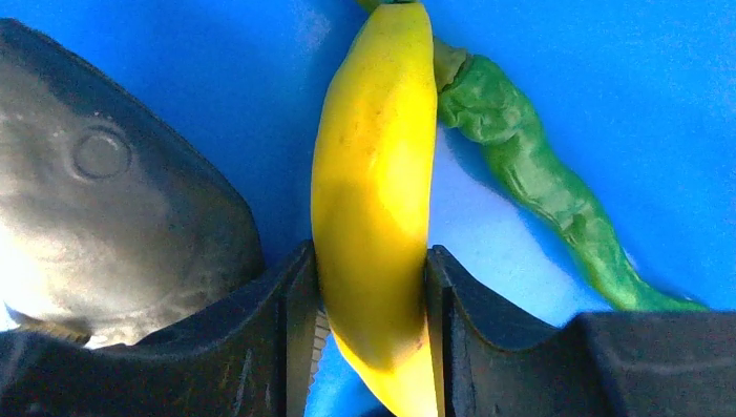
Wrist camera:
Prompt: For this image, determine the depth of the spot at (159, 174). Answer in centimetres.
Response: approximately 9.1 centimetres

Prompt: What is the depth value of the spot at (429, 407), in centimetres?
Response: approximately 14.5 centimetres

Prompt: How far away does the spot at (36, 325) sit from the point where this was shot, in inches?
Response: approximately 3.8 inches

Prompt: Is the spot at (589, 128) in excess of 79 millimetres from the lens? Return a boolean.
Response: true

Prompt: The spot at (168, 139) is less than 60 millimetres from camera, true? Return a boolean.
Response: false

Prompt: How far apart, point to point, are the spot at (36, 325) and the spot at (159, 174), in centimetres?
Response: approximately 4.0 centimetres

